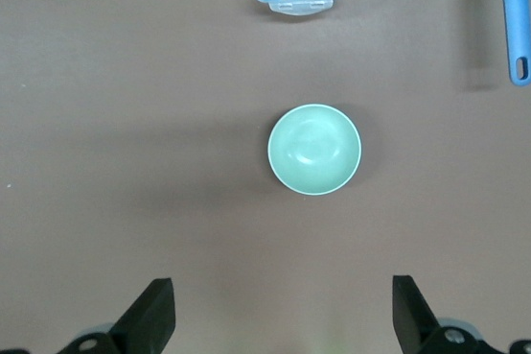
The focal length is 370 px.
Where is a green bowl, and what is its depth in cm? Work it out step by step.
Position in the image: (315, 142)
Edges: (268, 149), (360, 149)
Apparent span = 360 - 268 = 92 px
Physical span ≈ 13.8 cm
Depth = focal length × physical span / apparent span = 370 × 13.8 / 92 = 55.5 cm
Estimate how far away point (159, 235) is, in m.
0.61
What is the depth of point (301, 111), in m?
0.56
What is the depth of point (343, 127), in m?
0.57
